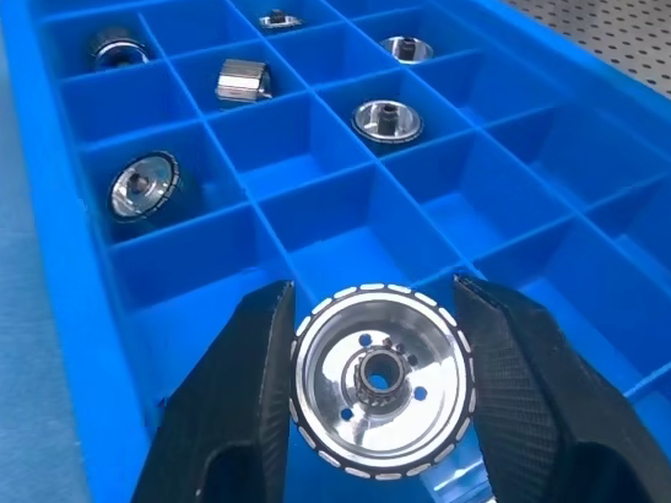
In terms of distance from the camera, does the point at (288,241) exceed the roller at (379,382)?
Yes.
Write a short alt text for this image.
A gripper holding a round metal part over a blue compartment tray.
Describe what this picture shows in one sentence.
A dark two-fingered gripper holds a shiny round metal part with a hole in its center above a blue divided tray, where several similar metal parts sit in separate compartments.
